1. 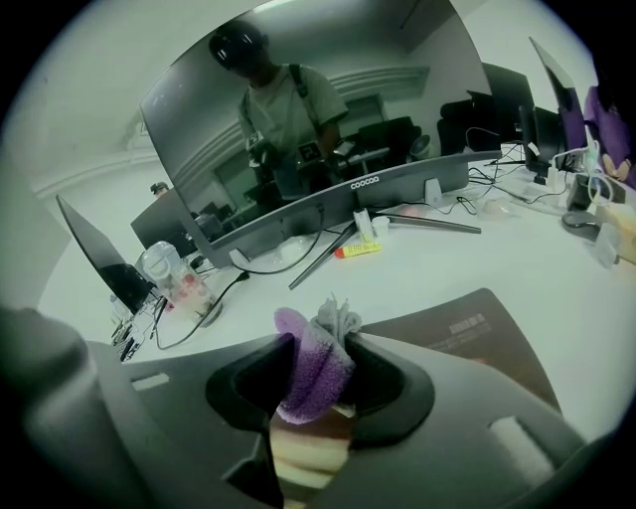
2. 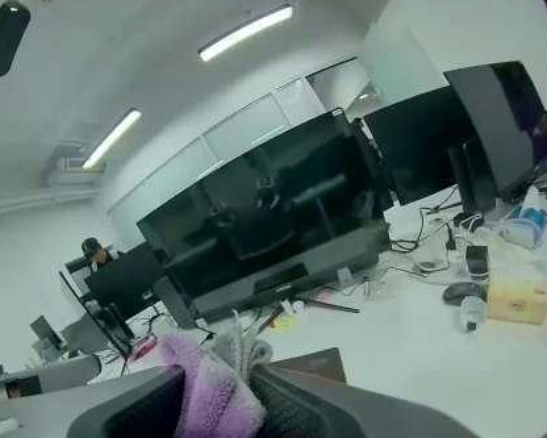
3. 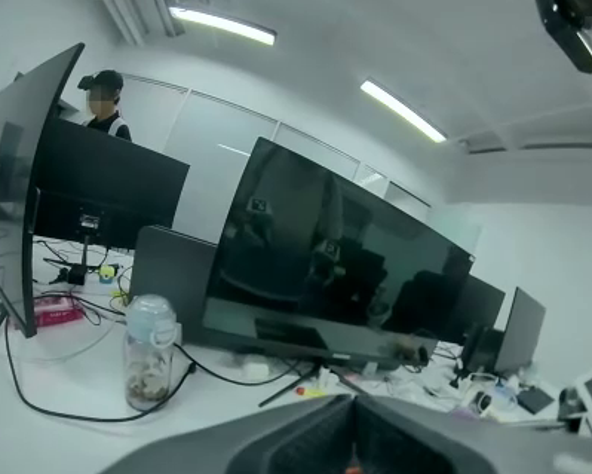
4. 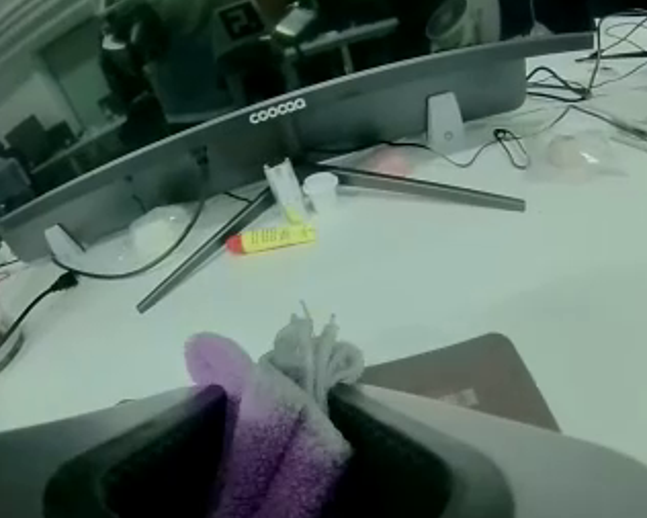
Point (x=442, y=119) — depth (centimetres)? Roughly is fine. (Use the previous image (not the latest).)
285
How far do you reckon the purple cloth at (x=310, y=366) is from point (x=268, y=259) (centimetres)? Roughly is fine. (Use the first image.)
34
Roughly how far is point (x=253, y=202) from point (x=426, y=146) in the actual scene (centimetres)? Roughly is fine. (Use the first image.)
29
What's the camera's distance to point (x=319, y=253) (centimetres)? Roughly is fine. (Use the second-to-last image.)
43
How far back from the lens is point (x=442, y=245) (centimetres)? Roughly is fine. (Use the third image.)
48
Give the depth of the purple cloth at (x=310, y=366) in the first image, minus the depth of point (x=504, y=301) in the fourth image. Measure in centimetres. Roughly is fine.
-9
